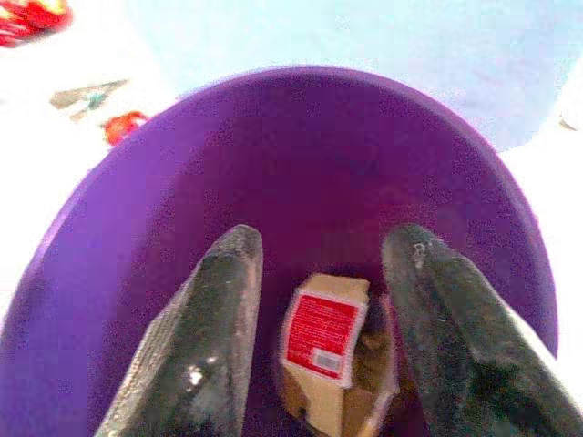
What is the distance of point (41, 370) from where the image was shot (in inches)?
9.12

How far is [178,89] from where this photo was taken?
0.419 m

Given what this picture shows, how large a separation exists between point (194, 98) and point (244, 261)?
0.215m

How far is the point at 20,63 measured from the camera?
88.8cm

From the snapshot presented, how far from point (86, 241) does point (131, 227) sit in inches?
1.42

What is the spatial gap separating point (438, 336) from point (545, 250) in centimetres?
11.1

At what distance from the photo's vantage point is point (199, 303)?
6.4 cm

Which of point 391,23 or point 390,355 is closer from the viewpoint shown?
point 391,23

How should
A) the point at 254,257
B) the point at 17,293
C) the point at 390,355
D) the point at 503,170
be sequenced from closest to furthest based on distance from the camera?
the point at 254,257, the point at 503,170, the point at 17,293, the point at 390,355

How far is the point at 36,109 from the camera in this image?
94.6cm

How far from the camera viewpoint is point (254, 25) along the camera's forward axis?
1.066 ft

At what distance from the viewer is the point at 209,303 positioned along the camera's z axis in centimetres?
6.4

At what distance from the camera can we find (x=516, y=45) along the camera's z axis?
0.937 ft

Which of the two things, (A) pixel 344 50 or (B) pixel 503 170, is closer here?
(B) pixel 503 170

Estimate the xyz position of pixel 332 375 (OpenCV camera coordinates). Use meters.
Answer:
(0.045, 0.181, 0.415)

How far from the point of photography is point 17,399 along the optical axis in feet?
0.700

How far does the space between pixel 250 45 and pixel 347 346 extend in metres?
0.332

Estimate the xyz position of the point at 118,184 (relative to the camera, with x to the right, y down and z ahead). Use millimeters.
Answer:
(-130, -23, 277)

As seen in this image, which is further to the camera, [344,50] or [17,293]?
[344,50]

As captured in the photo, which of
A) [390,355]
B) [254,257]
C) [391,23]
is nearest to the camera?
[254,257]

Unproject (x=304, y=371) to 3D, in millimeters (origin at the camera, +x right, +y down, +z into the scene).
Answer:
(15, 186, 438)

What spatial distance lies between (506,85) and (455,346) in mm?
324

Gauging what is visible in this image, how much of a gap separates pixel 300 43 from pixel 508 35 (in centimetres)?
16.4
